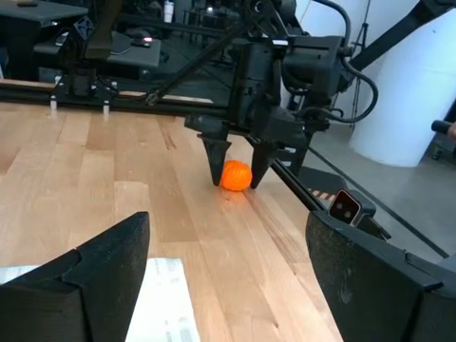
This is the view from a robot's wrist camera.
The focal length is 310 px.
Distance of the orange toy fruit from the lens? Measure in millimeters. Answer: 460 mm
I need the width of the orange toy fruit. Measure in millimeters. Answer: 43 mm
